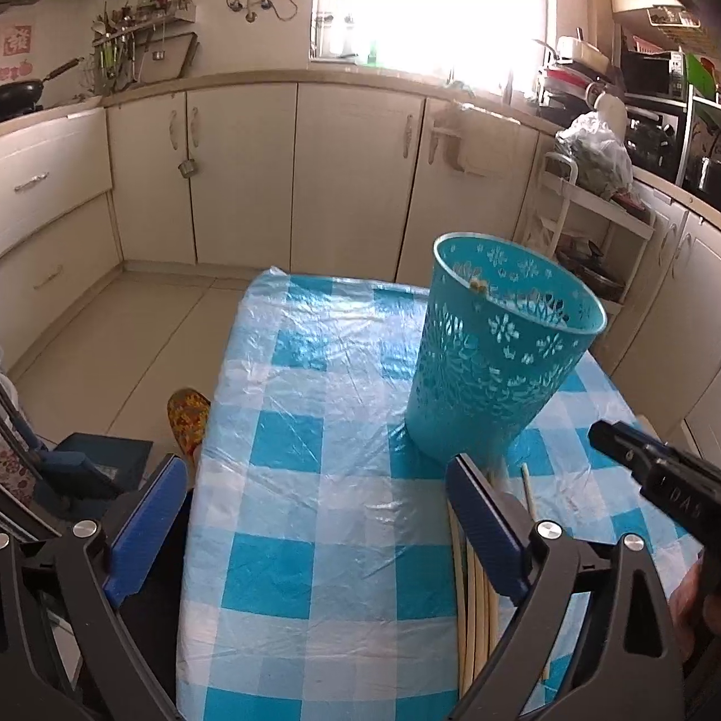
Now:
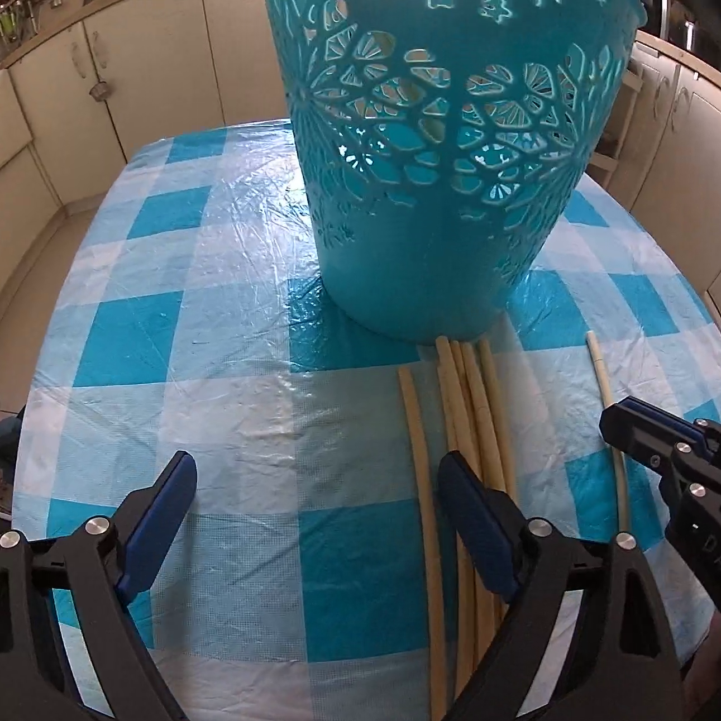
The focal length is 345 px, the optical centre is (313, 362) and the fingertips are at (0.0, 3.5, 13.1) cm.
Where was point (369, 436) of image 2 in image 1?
[429, 513]
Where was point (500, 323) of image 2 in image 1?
[498, 461]
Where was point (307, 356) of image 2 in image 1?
[399, 470]
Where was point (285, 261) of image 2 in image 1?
[384, 410]
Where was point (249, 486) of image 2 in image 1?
[370, 532]
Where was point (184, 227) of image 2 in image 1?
[315, 368]
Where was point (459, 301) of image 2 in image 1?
[481, 452]
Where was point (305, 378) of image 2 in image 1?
[398, 482]
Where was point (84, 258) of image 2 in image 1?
[237, 369]
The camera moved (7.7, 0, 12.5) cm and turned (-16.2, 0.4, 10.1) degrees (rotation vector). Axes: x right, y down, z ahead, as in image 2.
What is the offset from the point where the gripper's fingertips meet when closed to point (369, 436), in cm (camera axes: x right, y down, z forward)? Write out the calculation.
In image 1: (429, 513)
Lens distortion: too large to triangulate
Estimated depth: about 12.7 cm
Right of the camera = (x - centre x) * depth / focal length = (369 - 313) * 12.7 / 345 = 2.1 cm
Down from the camera = (y - centre y) * depth / focal length = (436 - 362) * 12.7 / 345 = 2.7 cm
Offset = (right, down, depth) - fingertips = (2.1, 2.7, 12.7) - (0.0, 3.5, 13.1) = (2.1, -0.8, -0.4) cm
Between the fingers? maybe
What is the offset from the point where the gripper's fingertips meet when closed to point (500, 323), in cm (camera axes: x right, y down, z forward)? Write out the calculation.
In image 1: (498, 461)
Lens distortion: too large to triangulate
Estimated depth: about 15.2 cm
Right of the camera: about 9.3 cm
Down from the camera: about -2.0 cm
Offset = (right, down, depth) - fingertips = (9.3, -2.0, 15.2) - (0.0, 3.5, 13.1) = (9.3, -5.5, 2.1) cm
Between the fingers? no
